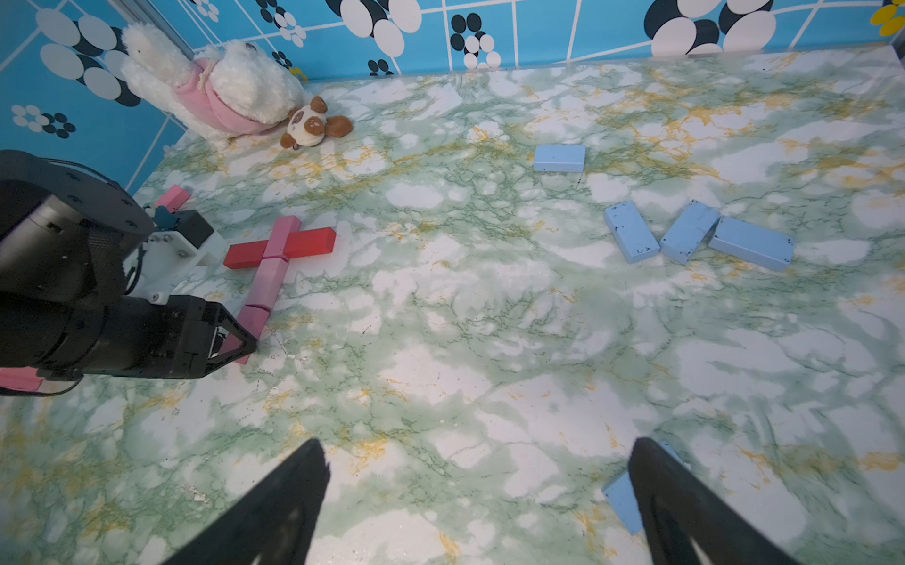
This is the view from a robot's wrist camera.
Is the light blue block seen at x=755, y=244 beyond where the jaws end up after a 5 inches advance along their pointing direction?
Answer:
Yep.
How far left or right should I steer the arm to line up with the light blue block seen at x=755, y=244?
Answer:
Right by 10.3 inches.
